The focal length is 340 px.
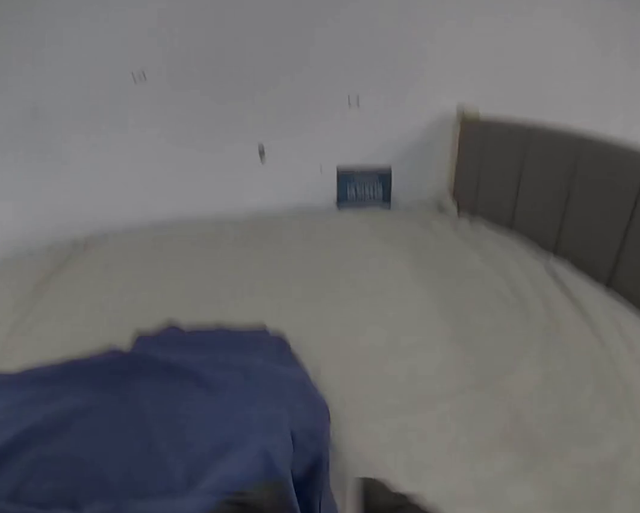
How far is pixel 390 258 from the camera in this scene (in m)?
0.628

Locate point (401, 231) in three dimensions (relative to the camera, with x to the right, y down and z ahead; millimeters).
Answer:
(187, -62, 778)

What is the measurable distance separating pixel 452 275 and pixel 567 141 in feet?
1.239

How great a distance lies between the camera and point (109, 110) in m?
0.845

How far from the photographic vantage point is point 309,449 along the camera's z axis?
0.810 feet

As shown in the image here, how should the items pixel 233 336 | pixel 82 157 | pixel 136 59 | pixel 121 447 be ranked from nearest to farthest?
1. pixel 121 447
2. pixel 233 336
3. pixel 136 59
4. pixel 82 157

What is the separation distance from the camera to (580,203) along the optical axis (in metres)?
0.522

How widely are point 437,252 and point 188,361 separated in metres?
0.497

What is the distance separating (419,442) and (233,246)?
564mm

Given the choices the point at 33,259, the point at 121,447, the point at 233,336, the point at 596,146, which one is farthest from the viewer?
the point at 33,259

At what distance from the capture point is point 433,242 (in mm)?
697

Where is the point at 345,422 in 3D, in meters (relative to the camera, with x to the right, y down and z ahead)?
(0.024, 0.153, 0.290)

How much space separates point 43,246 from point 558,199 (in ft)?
4.721

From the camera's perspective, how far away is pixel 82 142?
2.806ft

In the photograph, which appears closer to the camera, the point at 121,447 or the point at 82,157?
the point at 121,447

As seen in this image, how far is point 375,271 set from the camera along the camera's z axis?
0.576 m

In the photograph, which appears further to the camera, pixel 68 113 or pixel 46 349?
pixel 68 113

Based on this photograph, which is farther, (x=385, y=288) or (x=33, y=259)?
(x=33, y=259)

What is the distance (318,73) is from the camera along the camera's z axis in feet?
3.067

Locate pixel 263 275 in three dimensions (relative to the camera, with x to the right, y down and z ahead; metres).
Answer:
(-0.096, 0.031, 0.577)

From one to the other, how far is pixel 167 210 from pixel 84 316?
57.5 cm

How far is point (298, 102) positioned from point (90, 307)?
2.531 feet

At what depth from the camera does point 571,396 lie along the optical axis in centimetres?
29.4
